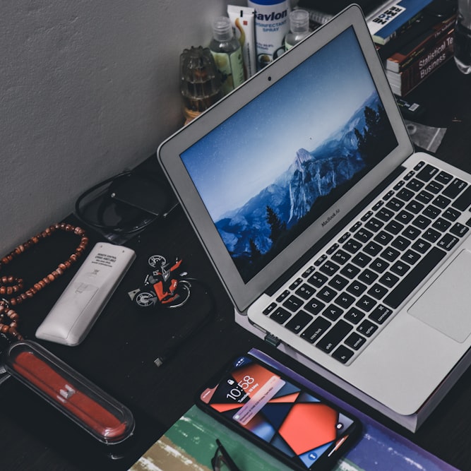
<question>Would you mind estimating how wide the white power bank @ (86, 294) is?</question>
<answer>0.037 m</answer>
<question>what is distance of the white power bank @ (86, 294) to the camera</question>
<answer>0.989 m</answer>
